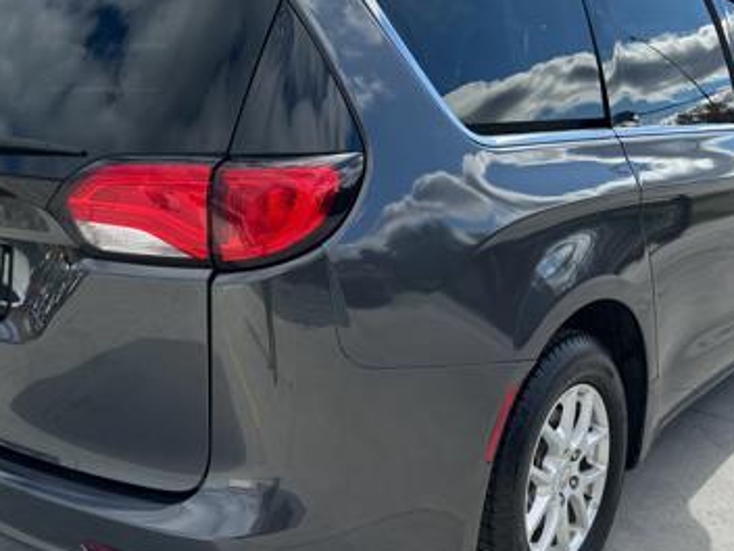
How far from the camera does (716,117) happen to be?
3388 mm

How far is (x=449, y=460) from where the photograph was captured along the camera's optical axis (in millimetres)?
2129

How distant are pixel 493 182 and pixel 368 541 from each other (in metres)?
0.85

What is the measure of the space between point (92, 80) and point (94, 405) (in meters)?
0.69

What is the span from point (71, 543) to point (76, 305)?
53 centimetres

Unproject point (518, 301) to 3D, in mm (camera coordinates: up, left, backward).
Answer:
(-60, -349, -2211)

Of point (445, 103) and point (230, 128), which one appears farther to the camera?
point (445, 103)

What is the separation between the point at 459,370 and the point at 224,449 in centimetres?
55

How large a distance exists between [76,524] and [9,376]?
37 cm

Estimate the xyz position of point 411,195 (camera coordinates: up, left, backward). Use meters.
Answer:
(0.17, -0.09, -2.00)

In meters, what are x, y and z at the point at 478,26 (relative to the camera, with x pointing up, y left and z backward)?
(0.63, -0.28, -2.42)

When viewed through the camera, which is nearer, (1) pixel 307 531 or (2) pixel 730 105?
(1) pixel 307 531

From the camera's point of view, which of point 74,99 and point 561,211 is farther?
point 561,211

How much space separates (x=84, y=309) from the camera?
1940mm

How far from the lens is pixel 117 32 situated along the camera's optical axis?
6.58ft

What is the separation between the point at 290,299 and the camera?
71.9 inches

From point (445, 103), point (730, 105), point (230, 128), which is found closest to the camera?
point (230, 128)

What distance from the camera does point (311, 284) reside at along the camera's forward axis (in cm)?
184

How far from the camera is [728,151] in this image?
3327 millimetres

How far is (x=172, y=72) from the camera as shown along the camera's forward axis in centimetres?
192

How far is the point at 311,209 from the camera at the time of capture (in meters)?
1.85

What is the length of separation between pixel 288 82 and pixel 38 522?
1115 millimetres

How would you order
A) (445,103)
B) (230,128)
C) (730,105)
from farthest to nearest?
(730,105)
(445,103)
(230,128)
